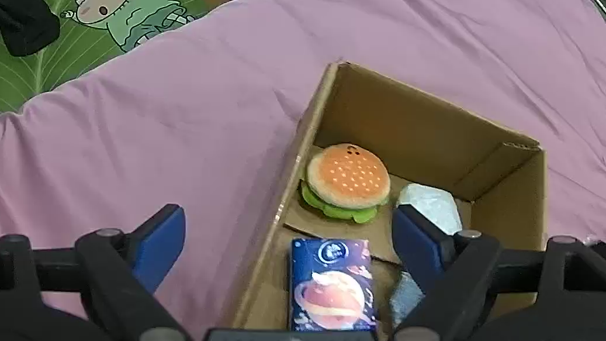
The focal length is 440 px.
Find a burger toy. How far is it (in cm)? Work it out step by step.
Location: (347, 181)
Edges: (331, 217), (362, 148)
Size in pixels = sqrt((362 - 331)^2 + (217 - 148)^2) = 76 px
Actual size: about 5.2 cm
Distance = focal length * actual size / size in pixels = 440 * 5.2 / 76 = 30.1 cm
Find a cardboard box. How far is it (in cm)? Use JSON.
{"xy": [429, 141], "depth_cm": 28.6}
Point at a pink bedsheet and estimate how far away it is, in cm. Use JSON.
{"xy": [189, 120], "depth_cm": 32.2}
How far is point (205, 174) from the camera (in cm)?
30.2
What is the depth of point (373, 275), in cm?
28.1
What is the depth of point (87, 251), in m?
0.08
